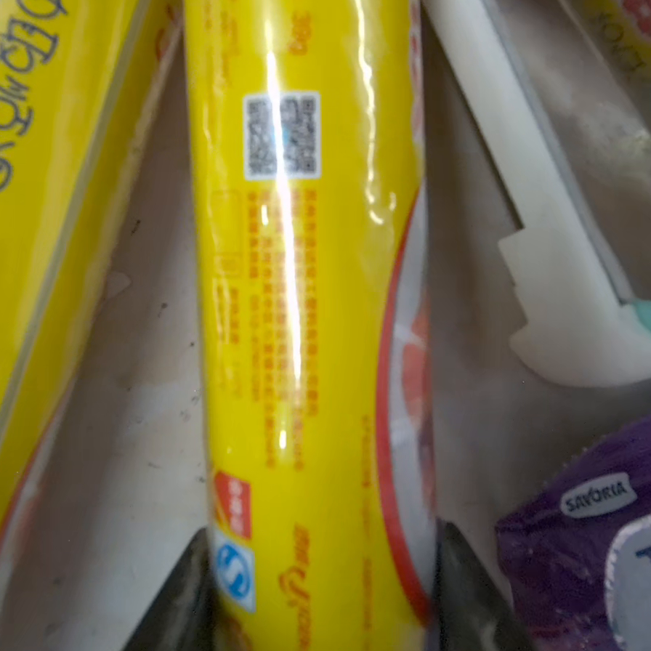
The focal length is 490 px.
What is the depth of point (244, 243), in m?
0.07
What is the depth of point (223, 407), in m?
0.07
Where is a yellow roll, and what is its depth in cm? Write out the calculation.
Location: (296, 195)
Opposite edges: (200, 296), (424, 286)
Apparent span = sqrt((424 - 200)^2 + (296 - 286)^2) = 224 px
Physical span: about 3.5 cm
Distance = focal length * physical span / apparent span = 490 * 3.5 / 224 = 7.7 cm
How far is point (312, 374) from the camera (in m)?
0.07
